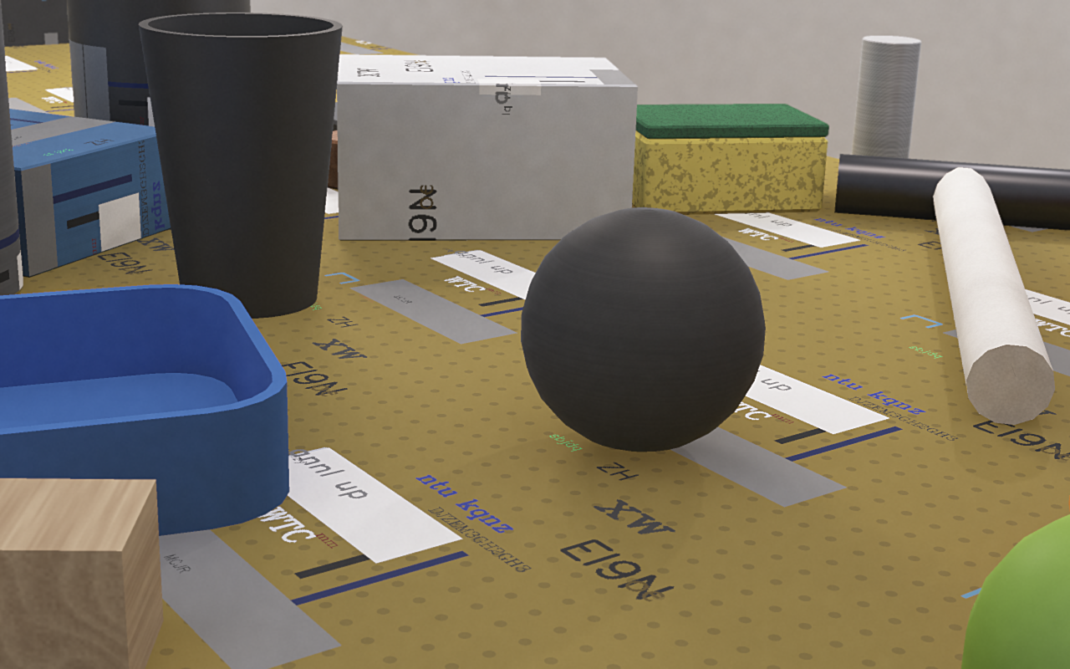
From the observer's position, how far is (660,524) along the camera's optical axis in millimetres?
377

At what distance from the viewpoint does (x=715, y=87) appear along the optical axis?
353.2 cm

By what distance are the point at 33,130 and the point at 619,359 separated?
0.334 meters

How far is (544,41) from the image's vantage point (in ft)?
11.943

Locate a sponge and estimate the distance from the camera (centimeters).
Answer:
(729,159), 68.0 centimeters

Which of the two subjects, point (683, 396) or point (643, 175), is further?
point (643, 175)

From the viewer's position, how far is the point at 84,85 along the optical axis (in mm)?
673

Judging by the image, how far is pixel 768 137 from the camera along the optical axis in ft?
2.237

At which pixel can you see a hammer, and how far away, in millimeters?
(975,261), 531 millimeters

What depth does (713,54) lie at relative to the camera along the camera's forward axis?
11.520 ft

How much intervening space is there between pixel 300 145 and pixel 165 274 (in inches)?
3.82

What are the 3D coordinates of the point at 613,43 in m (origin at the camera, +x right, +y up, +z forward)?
(0.184, 0.686, 3.585)

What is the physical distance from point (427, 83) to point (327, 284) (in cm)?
9.9

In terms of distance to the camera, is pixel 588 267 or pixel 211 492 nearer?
pixel 211 492

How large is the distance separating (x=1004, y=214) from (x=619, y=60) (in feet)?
9.766

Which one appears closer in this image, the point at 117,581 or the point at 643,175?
the point at 117,581

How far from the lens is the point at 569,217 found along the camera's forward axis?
63.3cm

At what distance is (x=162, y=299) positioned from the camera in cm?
45.4

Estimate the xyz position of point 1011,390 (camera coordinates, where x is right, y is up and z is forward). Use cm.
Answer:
(13.9, -1.6, 44.3)
